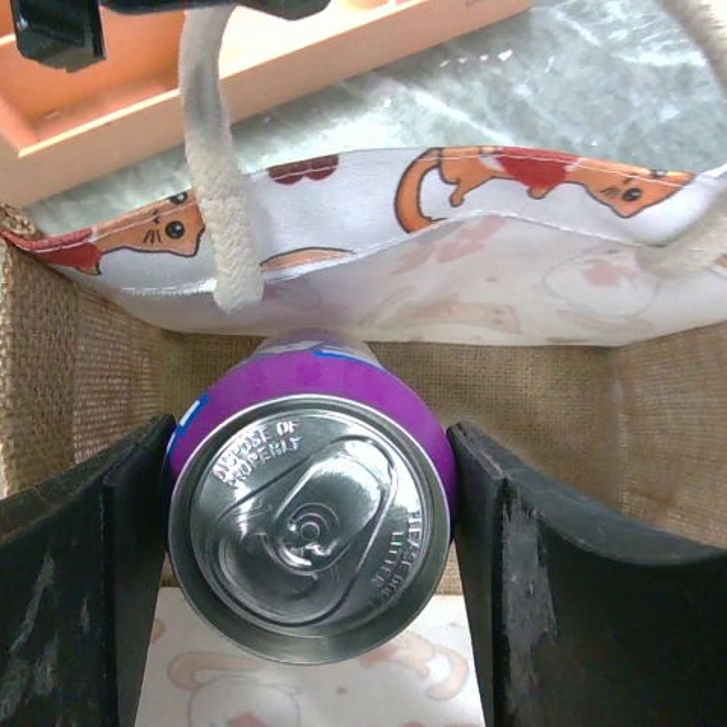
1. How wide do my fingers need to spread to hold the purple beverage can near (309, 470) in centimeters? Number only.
6.2
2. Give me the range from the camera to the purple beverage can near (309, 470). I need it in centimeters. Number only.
11.5
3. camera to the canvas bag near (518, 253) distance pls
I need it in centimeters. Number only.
17.2
